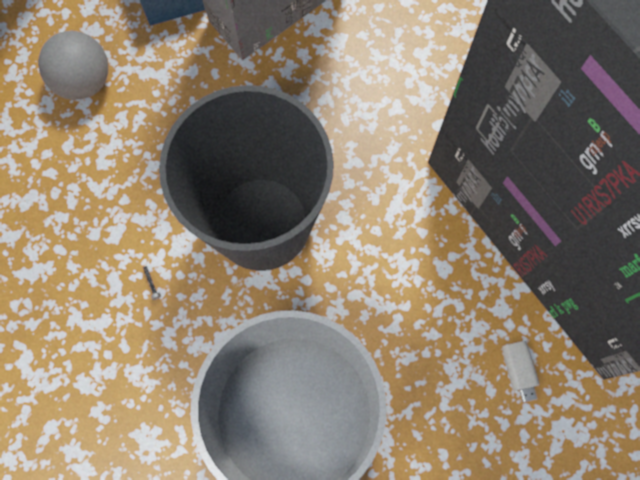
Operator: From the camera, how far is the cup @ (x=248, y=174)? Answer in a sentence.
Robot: It's 460 millimeters away.
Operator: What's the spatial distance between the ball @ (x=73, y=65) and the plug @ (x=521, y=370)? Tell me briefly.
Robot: ~303 millimeters
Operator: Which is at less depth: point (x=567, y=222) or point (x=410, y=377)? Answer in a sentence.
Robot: The nearer one is point (x=567, y=222).
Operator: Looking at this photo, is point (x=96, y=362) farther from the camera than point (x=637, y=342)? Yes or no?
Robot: yes
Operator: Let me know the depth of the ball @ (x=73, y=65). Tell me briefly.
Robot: Roughly 452 millimeters.
